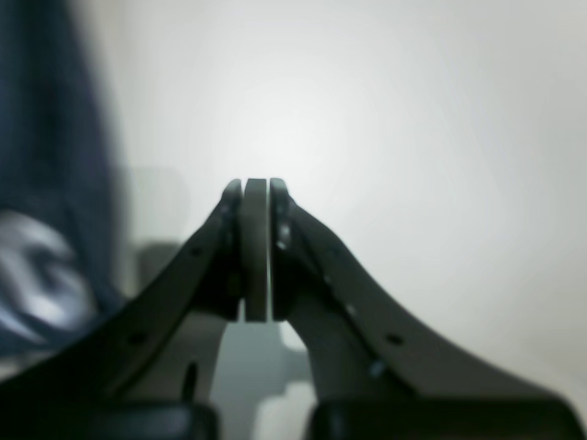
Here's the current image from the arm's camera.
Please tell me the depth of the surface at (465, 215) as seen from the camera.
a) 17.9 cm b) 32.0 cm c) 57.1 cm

a

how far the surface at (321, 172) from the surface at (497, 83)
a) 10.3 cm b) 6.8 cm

a

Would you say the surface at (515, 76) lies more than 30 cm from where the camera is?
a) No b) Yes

a

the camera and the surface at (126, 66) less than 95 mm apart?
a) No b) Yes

a

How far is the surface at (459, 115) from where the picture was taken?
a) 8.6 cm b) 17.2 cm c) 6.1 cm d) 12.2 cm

b

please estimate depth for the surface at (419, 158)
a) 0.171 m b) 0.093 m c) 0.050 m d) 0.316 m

a

